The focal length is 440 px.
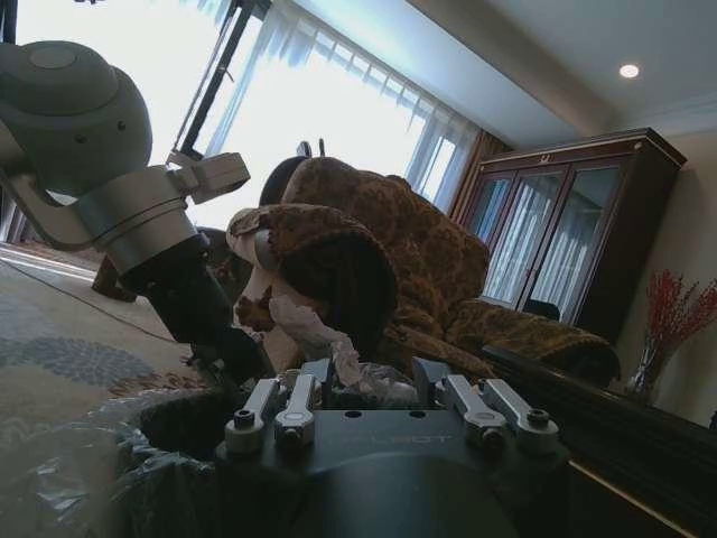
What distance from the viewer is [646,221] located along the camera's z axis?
2.685m

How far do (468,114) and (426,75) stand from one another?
22.81 inches

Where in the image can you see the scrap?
(326,334)

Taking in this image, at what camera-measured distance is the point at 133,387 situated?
1.236 metres

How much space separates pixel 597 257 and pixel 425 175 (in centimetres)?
176.5

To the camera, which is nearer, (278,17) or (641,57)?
(641,57)

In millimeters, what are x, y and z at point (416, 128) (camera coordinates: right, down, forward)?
(557, -1272, 3861)

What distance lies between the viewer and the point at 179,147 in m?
3.170

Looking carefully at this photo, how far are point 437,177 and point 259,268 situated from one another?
10.045 ft

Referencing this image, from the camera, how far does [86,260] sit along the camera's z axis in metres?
2.945

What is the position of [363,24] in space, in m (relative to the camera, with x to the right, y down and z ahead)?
(0.077, -1.796, 3.149)

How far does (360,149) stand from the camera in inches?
145.44

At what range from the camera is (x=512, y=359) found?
67.0 centimetres

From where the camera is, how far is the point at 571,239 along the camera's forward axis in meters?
2.856

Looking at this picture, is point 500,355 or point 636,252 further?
point 636,252

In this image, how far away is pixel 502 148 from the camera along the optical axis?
414.3 centimetres

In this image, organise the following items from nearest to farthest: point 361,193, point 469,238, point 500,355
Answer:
point 500,355 < point 361,193 < point 469,238

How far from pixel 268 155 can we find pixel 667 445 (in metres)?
3.294
